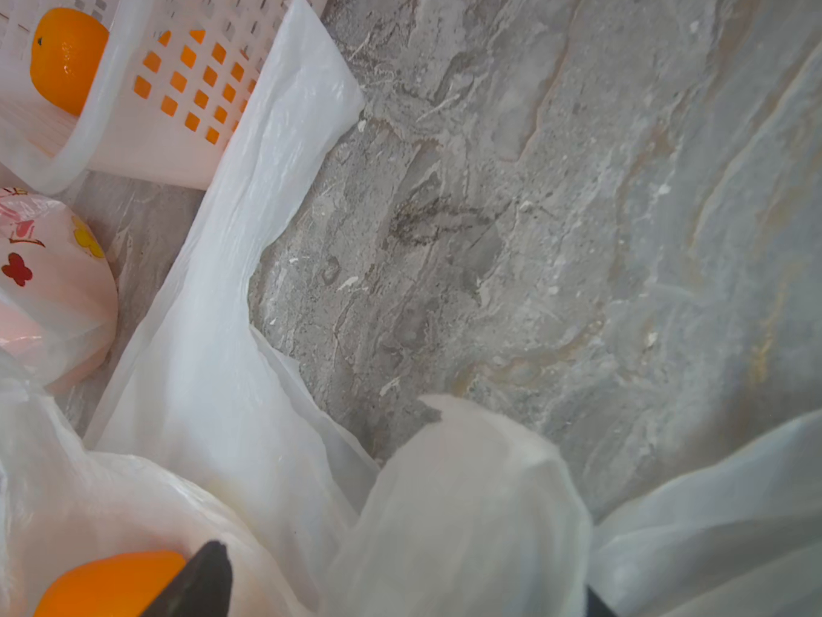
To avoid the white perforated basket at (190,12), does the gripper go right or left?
Right

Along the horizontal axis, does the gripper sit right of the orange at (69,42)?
Yes

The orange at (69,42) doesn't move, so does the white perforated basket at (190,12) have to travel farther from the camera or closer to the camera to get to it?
Farther

